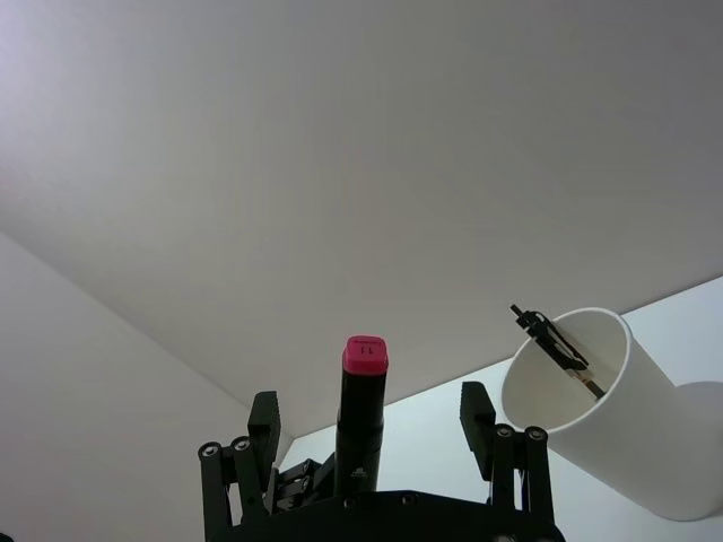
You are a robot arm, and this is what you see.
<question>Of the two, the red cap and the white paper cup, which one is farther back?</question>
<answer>white paper cup</answer>
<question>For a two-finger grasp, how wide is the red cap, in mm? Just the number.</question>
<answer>14</answer>
